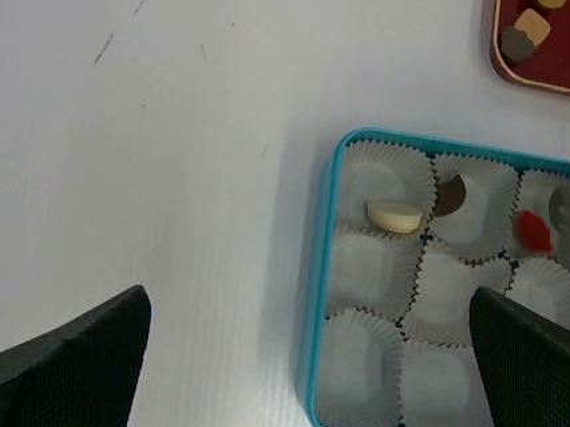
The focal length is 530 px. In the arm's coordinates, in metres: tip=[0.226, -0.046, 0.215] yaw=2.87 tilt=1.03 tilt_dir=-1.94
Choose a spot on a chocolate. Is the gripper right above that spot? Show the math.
Chocolate: at (451, 190)
Going straight down, the gripper lands at: (265, 311)
Offset right in the picture ≈ 0.125 m
Offset up in the picture ≈ 0.080 m
Picture right, in the arm's axes = (cos(yaw), sin(yaw)) = (cos(2.87), sin(2.87)) = (-0.963, 0.268)
Picture up, in the arm's axes = (-sin(yaw), cos(yaw)) = (-0.268, -0.963)
Move = offset right · picture right + offset up · picture up = 0.125 · (-0.963, 0.268) + 0.080 · (-0.268, -0.963) = (-0.142, -0.044) m
Goal = tip + move = (0.226, -0.046) + (-0.142, -0.044) = (0.084, -0.090) m
Length of the move = √((-0.142)² + (-0.044)²) = 0.149 m
Lined up (within 0.02 m)? 0.149 ≥ 0.02, so no
